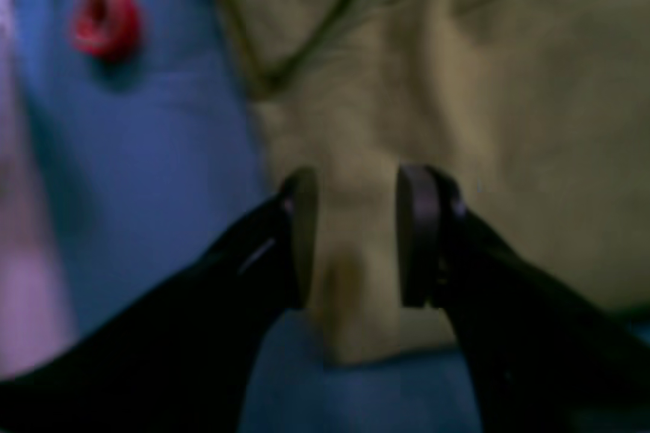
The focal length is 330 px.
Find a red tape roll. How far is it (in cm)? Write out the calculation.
Location: (106, 26)
Edge pixels: (73, 30), (139, 30)
Size in pixels = 139 - 73 = 66 px
Real size ≈ 4.3 cm
Distance = focal length · real size / size in pixels = 330 · 4.3 / 66 = 21.5 cm
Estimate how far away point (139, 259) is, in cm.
20.5
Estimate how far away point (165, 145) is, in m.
0.203
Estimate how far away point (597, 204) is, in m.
0.135
